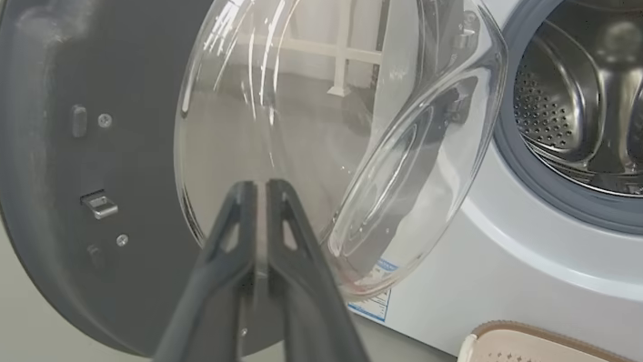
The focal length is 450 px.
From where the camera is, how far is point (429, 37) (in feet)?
1.078

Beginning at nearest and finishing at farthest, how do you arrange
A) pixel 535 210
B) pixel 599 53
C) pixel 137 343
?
pixel 137 343
pixel 535 210
pixel 599 53

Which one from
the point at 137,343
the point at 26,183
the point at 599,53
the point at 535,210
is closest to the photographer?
the point at 26,183

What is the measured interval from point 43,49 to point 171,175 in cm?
10.2

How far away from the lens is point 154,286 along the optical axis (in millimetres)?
279

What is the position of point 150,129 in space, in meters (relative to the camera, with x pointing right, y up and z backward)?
(-0.096, 0.028, -0.240)

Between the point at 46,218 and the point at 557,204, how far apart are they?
59.5 centimetres

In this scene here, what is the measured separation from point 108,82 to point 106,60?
0.43 inches

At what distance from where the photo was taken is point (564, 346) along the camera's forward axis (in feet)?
2.150

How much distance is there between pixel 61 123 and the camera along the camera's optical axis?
0.650 ft

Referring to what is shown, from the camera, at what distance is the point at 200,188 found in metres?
0.275

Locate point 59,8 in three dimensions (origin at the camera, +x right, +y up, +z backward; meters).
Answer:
(-0.121, 0.080, -0.188)

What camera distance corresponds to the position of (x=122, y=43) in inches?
8.26

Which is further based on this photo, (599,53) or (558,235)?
(599,53)

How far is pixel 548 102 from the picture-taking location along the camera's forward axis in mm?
910

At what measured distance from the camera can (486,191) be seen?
63.9 cm

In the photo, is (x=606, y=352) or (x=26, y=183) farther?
(x=606, y=352)

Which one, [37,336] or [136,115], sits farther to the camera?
[37,336]

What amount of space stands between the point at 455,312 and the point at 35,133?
2.196ft

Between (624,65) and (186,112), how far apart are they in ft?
2.836

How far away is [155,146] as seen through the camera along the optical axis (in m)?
0.245

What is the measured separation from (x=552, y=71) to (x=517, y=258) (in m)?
0.436

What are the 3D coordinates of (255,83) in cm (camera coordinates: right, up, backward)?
(-3.8, 5.7, -25.6)
